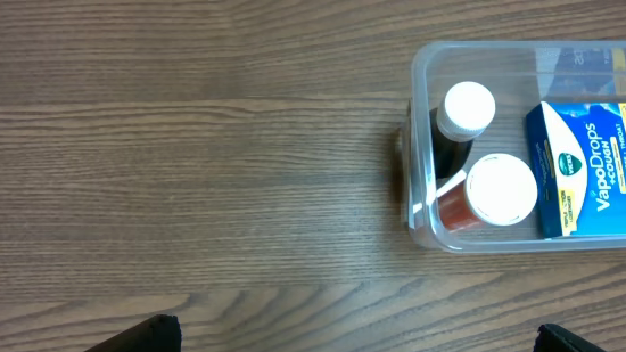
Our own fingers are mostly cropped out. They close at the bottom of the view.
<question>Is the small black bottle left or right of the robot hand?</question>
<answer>Compared with the jaws, the small black bottle is off to the right.</answer>
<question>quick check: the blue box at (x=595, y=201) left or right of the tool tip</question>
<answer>The side of the gripper that the blue box at (x=595, y=201) is on is the right.</answer>
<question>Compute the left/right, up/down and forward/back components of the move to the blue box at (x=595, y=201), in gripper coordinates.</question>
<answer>The hand-frame displacement from the fingertips to the blue box at (x=595, y=201) is 0.188 metres to the right, 0.050 metres down and 0.189 metres forward.</answer>
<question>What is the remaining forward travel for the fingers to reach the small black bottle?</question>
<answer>Counting only the direction the gripper points, the small black bottle is ahead of the jaw tips by 0.135 metres.</answer>
